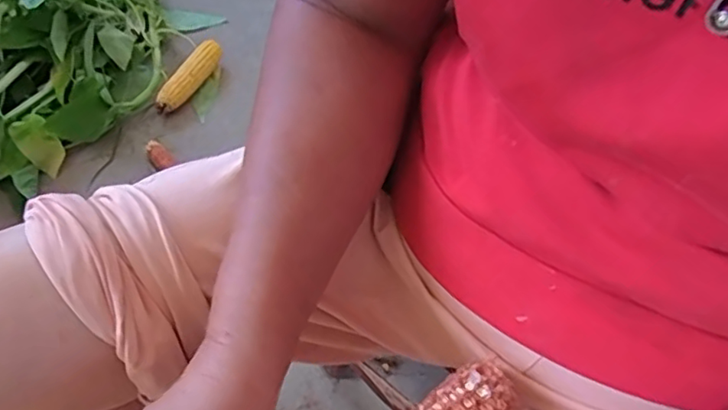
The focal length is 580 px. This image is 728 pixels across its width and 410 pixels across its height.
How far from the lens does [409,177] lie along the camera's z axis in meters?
0.36

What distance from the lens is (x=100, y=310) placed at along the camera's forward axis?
11.06 inches

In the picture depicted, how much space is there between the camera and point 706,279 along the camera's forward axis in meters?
0.27

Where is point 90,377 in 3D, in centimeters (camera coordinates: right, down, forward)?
(-14.8, 9.3, 29.6)

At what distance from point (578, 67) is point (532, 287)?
121 mm

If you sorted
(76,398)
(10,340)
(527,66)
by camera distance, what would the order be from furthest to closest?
(76,398) > (10,340) > (527,66)

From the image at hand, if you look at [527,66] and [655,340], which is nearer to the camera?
[527,66]

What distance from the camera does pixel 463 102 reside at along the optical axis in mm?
325

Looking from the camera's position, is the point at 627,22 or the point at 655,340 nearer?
the point at 627,22

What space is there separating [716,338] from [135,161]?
2.900 ft

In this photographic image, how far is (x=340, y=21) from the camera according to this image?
0.33m

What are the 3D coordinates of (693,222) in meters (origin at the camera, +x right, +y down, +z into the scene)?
(0.129, 0.008, 0.251)

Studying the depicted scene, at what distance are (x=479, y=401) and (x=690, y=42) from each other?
18.1cm

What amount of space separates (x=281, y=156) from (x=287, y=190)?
21 mm

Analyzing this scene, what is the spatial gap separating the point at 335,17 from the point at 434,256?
14.4 centimetres

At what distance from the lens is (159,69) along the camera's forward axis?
103.6cm

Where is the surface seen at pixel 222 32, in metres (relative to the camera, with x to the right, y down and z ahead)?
(-0.293, -0.352, 1.189)

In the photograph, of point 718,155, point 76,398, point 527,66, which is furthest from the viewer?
point 76,398

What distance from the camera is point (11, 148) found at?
2.823ft

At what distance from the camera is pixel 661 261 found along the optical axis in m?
0.27

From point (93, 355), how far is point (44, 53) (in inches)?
33.25

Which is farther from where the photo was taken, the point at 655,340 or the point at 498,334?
the point at 498,334

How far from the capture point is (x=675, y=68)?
21.4 centimetres
